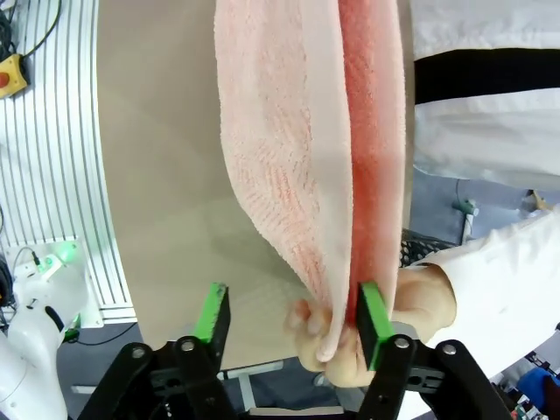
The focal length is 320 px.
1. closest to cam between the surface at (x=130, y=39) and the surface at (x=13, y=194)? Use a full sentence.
Comparing the surface at (x=130, y=39) and the surface at (x=13, y=194), the smaller distance from the camera belongs to the surface at (x=130, y=39).
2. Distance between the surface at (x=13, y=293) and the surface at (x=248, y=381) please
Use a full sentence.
The Euclidean distance from the surface at (x=13, y=293) to the surface at (x=248, y=381) measures 1.509m.
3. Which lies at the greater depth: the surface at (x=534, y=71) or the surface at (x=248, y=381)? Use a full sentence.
Of the surface at (x=534, y=71) and the surface at (x=248, y=381), the one farther from the camera is the surface at (x=248, y=381).
